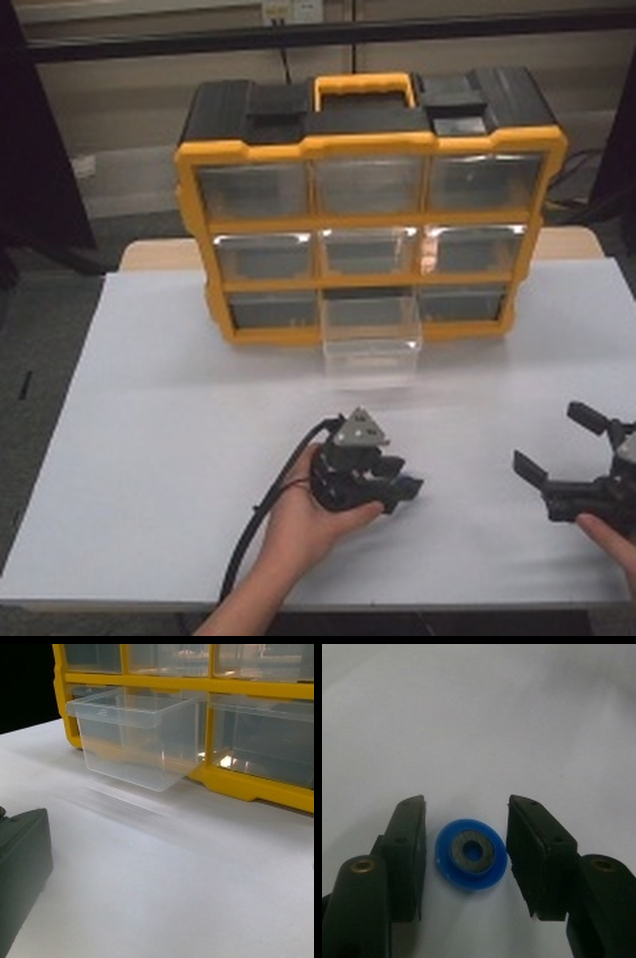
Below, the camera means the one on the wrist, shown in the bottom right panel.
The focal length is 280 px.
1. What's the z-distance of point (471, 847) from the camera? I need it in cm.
It's 9.4 cm away.
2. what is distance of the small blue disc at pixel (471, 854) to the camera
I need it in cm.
The camera is 9.3 cm from the small blue disc at pixel (471, 854).
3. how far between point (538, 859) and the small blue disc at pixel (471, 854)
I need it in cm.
Just about 2.5 cm.
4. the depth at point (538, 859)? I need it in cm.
Estimated at 7.5 cm.
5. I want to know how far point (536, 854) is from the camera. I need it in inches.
Roughly 3.0 in.
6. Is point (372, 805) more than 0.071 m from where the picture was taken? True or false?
true
